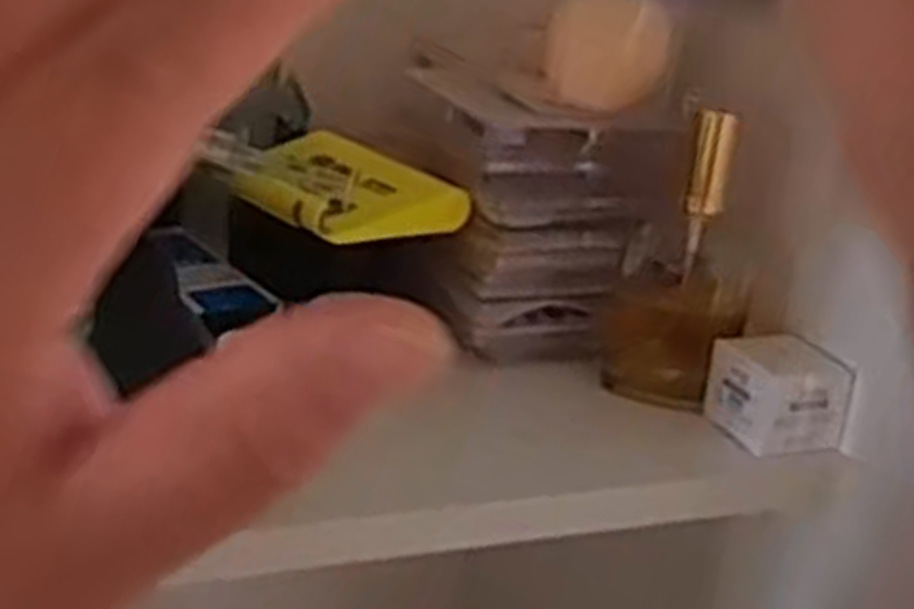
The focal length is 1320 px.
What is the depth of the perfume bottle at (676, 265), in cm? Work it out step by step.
Edges: (732, 114), (615, 395)
Actual span ≈ 11.9 cm
Apparent span = sqrt((732 - 615)^2 + (395 - 114)^2) = 304 px
Depth = focal length * actual span / apparent span = 1320 * 11.9 / 304 = 51.7 cm
